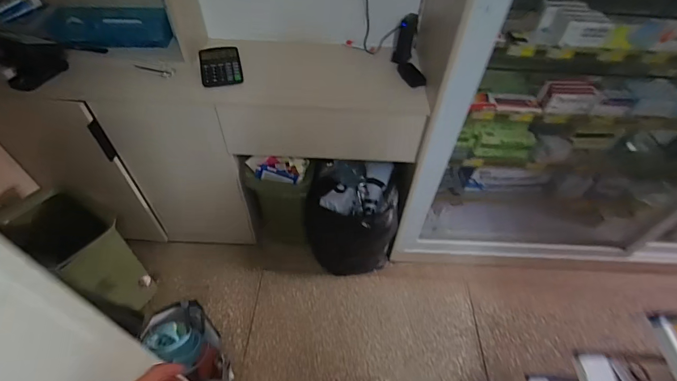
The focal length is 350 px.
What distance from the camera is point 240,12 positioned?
1.578 metres

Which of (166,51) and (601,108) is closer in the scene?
(601,108)

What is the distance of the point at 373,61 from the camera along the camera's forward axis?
1249mm

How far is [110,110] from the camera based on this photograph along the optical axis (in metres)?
1.309

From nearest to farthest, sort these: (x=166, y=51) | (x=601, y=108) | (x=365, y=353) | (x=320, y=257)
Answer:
1. (x=601, y=108)
2. (x=166, y=51)
3. (x=365, y=353)
4. (x=320, y=257)

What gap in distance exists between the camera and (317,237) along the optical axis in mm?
1523

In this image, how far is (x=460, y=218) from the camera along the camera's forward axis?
1.561 meters

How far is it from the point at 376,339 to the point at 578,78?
1132 mm

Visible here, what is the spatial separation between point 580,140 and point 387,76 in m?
0.707

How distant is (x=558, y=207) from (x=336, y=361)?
113.8 centimetres

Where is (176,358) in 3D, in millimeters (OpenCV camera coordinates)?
(-533, 554, 1139)

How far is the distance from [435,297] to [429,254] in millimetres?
194

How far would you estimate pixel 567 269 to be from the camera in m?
1.641

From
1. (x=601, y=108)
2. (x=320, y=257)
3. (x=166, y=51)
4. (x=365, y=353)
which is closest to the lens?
(x=601, y=108)

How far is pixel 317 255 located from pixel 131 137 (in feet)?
3.010

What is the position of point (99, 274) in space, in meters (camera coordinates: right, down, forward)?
(-0.786, 0.275, 1.135)

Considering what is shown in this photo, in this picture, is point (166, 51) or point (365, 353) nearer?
point (166, 51)

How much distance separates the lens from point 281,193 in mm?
1294

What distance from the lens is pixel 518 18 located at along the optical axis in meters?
1.257

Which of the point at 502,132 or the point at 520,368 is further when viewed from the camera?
the point at 520,368

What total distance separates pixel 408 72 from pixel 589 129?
0.646 metres

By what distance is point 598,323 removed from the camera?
1522 millimetres

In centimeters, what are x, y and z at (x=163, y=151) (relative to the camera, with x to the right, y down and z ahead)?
(-74.7, -16.7, 148.0)
